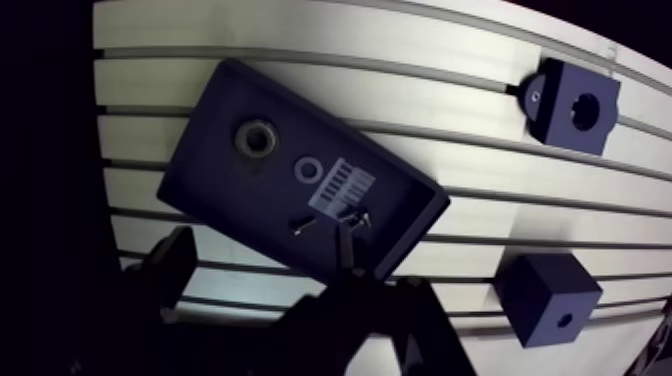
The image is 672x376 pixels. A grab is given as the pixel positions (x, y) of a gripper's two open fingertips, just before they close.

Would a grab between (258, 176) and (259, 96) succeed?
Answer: Yes

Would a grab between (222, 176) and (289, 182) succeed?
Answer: No

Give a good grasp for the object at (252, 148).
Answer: [[228, 121], [292, 152]]

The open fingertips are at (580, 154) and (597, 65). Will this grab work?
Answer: Yes

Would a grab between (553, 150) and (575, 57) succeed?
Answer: Yes

